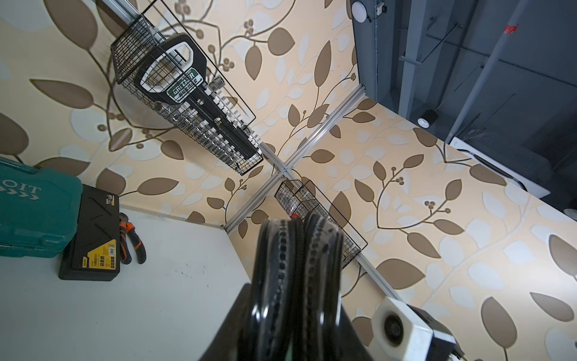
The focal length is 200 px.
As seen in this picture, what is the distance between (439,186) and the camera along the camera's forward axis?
2.415 ft

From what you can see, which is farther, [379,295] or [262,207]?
[262,207]

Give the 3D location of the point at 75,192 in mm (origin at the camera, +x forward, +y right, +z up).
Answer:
(450, -476, -25)

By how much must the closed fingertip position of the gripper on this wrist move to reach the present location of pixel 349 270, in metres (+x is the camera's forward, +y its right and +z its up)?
(0.667, 0.235, -0.270)

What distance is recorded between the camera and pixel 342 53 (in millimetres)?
798

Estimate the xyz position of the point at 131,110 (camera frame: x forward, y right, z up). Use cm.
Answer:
(49.4, -38.4, 16.0)

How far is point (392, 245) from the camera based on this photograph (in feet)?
2.407

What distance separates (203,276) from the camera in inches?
25.55

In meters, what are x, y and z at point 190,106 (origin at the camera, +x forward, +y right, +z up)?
(0.424, -0.204, 0.145)

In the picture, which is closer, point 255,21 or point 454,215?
point 255,21

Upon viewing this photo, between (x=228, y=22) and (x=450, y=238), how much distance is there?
0.905 metres

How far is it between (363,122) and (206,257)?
33.64 inches

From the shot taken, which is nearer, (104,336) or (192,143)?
(104,336)

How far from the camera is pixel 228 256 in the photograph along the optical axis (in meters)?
0.844

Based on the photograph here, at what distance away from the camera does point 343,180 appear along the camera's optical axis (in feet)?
2.907

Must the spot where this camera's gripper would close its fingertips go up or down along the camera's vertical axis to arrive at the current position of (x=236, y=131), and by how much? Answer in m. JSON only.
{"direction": "up", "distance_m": 0.165}

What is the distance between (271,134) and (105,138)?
512 mm

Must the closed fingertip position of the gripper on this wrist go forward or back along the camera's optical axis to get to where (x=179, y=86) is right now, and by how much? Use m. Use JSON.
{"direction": "forward", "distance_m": 0.299}

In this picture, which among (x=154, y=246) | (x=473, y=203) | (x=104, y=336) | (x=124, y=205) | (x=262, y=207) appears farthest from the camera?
(x=262, y=207)

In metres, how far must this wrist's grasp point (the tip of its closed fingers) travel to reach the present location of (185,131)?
0.439

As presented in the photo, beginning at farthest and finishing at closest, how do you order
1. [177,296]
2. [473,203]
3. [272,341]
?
[473,203]
[177,296]
[272,341]

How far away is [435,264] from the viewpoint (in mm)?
669

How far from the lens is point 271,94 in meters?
0.709

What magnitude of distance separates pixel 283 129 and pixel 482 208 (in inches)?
29.49

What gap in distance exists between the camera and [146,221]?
2.048ft

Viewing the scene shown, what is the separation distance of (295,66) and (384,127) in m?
0.470

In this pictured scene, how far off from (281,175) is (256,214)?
22.6cm
